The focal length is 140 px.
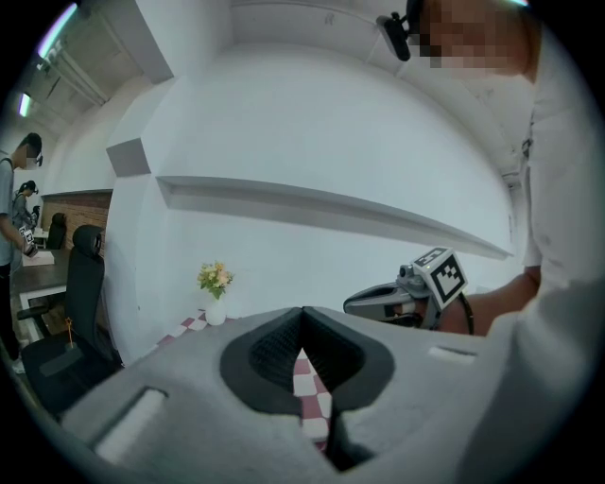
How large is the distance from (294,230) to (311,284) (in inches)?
12.62

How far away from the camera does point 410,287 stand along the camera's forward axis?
18.9cm

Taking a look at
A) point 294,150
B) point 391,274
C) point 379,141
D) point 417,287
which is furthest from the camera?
point 391,274

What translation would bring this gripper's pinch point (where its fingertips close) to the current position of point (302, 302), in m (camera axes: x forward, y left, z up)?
(0.672, 0.007, -0.301)

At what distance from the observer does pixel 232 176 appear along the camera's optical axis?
23.39 inches

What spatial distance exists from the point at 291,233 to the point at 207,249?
0.491 m

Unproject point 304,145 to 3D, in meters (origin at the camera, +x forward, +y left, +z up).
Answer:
(0.636, -0.010, 0.478)

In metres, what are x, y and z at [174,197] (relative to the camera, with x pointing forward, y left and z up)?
(0.699, 0.808, 0.274)

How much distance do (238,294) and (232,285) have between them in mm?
61

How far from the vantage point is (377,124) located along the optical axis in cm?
69.1

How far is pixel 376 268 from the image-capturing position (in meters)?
0.844

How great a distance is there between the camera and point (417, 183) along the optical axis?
715 millimetres

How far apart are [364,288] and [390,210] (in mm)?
505

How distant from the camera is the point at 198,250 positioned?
28.21 inches

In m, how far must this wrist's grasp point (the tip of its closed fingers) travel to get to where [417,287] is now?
0.181

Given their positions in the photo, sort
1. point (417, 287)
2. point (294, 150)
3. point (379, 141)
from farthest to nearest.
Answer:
point (379, 141) → point (294, 150) → point (417, 287)

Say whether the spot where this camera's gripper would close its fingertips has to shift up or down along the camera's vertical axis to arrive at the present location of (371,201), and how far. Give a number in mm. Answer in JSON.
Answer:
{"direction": "up", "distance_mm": 252}

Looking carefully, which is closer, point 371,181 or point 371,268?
point 371,181

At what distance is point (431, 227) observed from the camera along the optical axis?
0.903 m

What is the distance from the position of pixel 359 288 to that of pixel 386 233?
0.395 metres

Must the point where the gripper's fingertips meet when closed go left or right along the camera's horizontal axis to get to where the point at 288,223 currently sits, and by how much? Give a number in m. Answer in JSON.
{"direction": "left", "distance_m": 0.086}

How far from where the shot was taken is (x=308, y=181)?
63.5cm

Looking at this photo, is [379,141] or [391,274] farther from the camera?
[391,274]

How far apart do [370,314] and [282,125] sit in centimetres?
86.6

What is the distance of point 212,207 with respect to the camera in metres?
0.732

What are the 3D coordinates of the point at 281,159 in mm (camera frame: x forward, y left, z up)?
(622, 103, 388)

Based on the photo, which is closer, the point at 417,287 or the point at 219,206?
the point at 417,287
